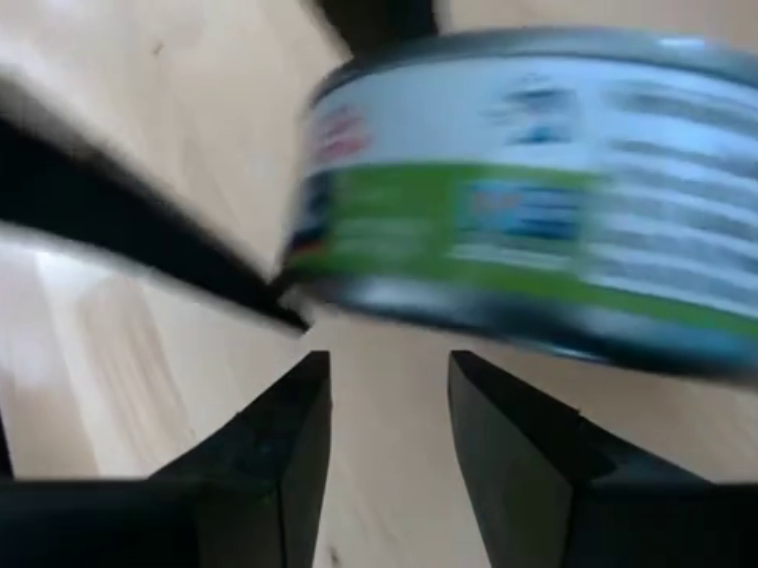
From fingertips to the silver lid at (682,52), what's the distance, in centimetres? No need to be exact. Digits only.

7

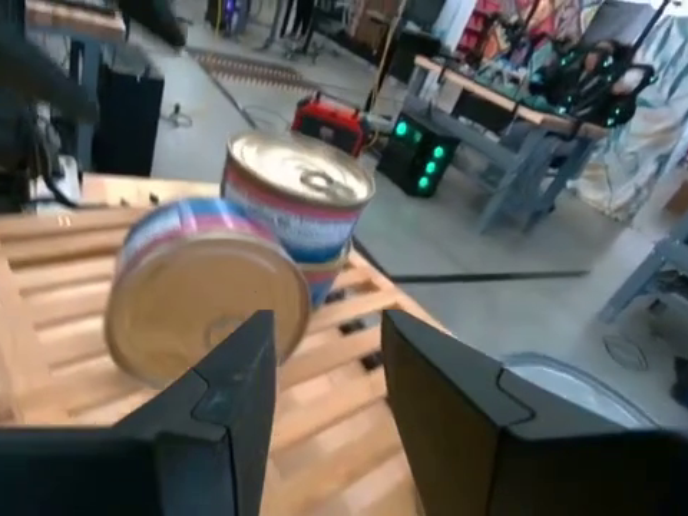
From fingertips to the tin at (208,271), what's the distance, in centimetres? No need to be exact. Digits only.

9

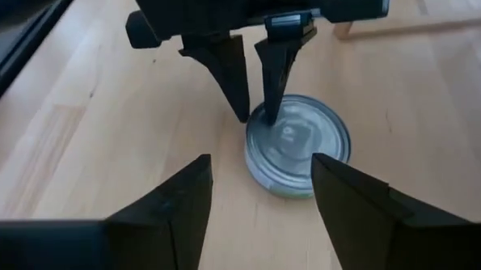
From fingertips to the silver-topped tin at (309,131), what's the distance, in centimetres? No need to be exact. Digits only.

12

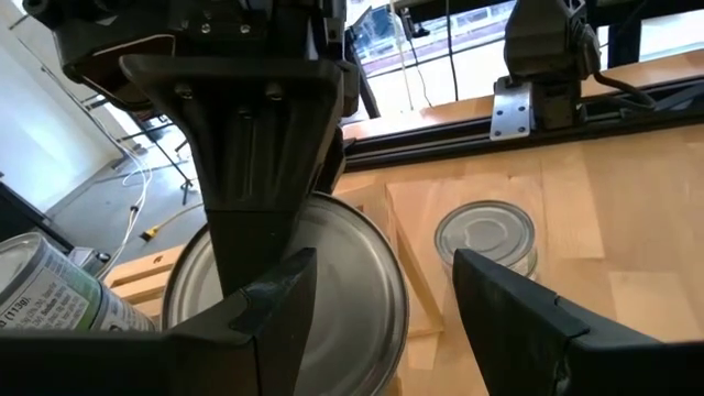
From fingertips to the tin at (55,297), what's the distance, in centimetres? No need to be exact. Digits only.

12

